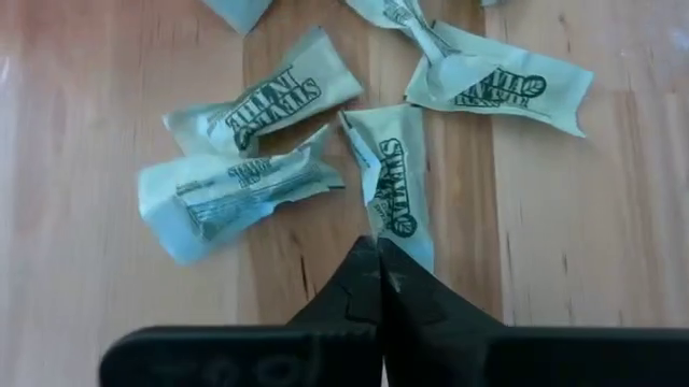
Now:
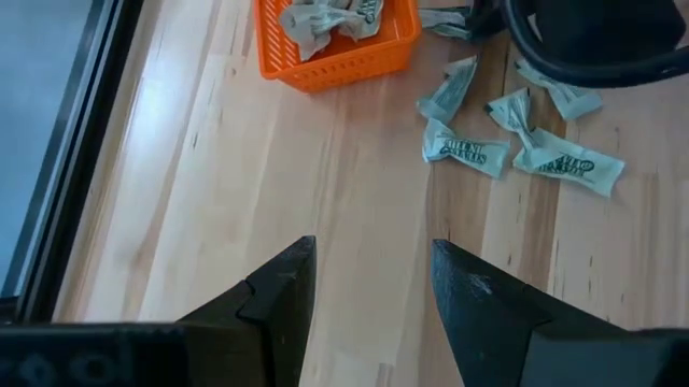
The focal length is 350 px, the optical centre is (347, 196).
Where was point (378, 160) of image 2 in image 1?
[118, 122]
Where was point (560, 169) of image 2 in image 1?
[490, 98]
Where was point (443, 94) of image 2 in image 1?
out of view
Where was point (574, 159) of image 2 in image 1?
[512, 77]
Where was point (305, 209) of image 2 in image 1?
out of view
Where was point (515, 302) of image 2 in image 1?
on the gripper
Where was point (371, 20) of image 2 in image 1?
out of view
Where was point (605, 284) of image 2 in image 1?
[592, 299]
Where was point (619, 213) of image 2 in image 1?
[591, 166]
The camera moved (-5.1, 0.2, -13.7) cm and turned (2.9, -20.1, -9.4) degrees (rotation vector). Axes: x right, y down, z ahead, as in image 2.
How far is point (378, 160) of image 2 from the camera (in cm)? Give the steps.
In image 1: (118, 122)
Lens distortion: small
With the camera's turn undone = (118, 122) rotated by (-2.9, 20.1, 9.4) degrees = (277, 127)
Parallax in x = 277 − 378 = -101 px
Pixels from centre = 277 − 347 = -70 px
Depth = (focal length × move right − pixels from centre × move ahead) ÷ parallax = (350 × (-5.1) − (-70) × (-13.7)) ÷ (-101) = (-1785 − 959) ÷ (-101) = -2744 ÷ (-101) = 27.2 cm
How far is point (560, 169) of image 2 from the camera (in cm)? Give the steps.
In image 1: (490, 98)
Lens distortion: small
With the camera's turn undone = (490, 98) rotated by (-2.9, 20.1, 9.4) degrees = (680, 136)
Parallax in x = 680 − 560 = 120 px
Pixels from centre = 680 − 347 = 333 px
Depth = (focal length × move right − pixels from centre × move ahead) ÷ parallax = (350 × (-5.1) − 333 × (-13.7)) ÷ 120 = (-1785 − (-4562.1)) ÷ 120 = 2777.1 ÷ 120 = 23.1 cm
